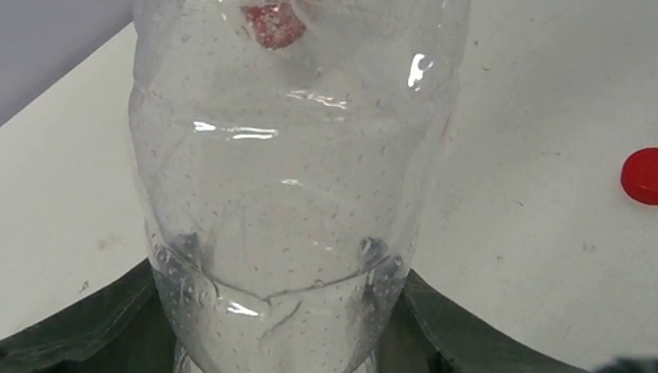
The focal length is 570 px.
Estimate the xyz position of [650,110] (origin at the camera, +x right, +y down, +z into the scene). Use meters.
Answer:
(0.194, -0.046, 0.350)

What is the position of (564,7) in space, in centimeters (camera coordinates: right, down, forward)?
(17.2, -13.1, 42.1)

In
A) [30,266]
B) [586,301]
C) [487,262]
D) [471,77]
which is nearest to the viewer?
[586,301]

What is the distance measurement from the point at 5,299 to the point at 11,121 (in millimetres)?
234

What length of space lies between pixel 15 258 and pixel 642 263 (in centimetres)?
45.9

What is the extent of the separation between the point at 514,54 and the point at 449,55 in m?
0.049

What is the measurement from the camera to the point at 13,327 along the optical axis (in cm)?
41.9

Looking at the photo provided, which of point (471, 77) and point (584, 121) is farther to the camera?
point (471, 77)

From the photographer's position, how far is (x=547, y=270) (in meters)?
0.314

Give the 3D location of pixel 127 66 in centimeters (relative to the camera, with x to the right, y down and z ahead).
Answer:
(-20.9, -12.5, 57.5)

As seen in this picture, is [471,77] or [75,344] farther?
[471,77]

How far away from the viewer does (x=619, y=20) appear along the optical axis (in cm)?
39.8

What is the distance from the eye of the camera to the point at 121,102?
541 mm

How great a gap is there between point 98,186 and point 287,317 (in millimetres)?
440

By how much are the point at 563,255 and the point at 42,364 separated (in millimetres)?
298

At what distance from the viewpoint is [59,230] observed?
46.5cm

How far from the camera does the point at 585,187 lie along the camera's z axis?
0.335 m

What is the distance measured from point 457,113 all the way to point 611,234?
0.429ft

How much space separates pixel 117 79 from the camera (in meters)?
0.568

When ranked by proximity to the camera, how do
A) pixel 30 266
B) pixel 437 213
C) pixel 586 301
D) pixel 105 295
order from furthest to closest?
pixel 30 266 → pixel 437 213 → pixel 586 301 → pixel 105 295

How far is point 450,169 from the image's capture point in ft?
1.223

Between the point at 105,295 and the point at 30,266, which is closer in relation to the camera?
the point at 105,295

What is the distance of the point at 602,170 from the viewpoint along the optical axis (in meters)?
0.338
